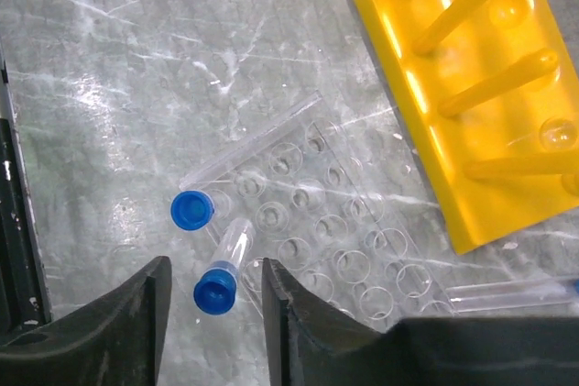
Within 2 inches, is the end effector aimed at the small blue cap seen at (193, 205)?
yes
Tell me the distance from the viewpoint to the small blue cap seen at (193, 205). (in inches) A rough figure will do. Say it as you would aloud.
five inches
